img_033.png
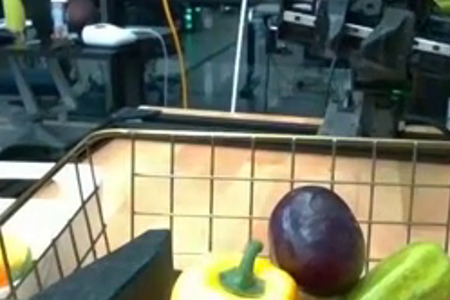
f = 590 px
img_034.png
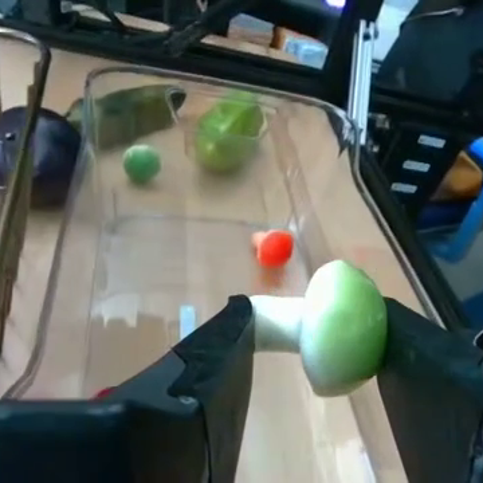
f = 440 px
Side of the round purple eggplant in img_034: left.
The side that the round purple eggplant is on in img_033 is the right.
